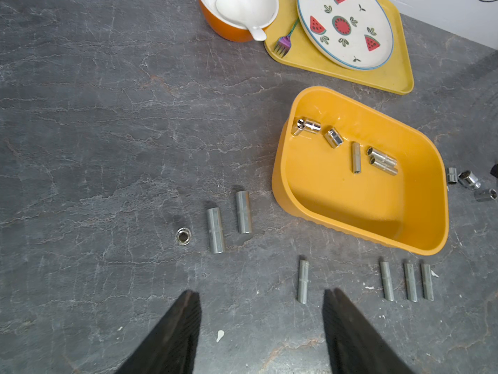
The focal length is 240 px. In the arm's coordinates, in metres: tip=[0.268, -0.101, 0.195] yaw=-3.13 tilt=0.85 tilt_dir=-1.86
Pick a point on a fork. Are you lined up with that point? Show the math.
Fork: pixel (282, 47)
Where the gripper would land, going straight down: (206, 269)
Offset right in the picture ≈ 0.097 m
Offset up in the picture ≈ 0.311 m
Picture right, in the arm's axes = (cos(yaw), sin(yaw)) = (cos(-3.13), sin(-3.13)) = (-1.000, -0.012)
Picture up, in the arm's axes = (-sin(yaw), cos(yaw)) = (0.012, -1.000)
Move = offset right * picture right + offset up * picture up = 0.097 * (-1.000, -0.012) + 0.311 * (0.012, -1.000) = (-0.093, -0.312) m
New position = tip + move = (0.268, -0.101) + (-0.093, -0.312) = (0.175, -0.413) m
Length of the move = sqrt((-0.093)^2 + (-0.312)^2) = 0.326 m
Lined up (within 0.02 m)? 0.326 >= 0.02, so no
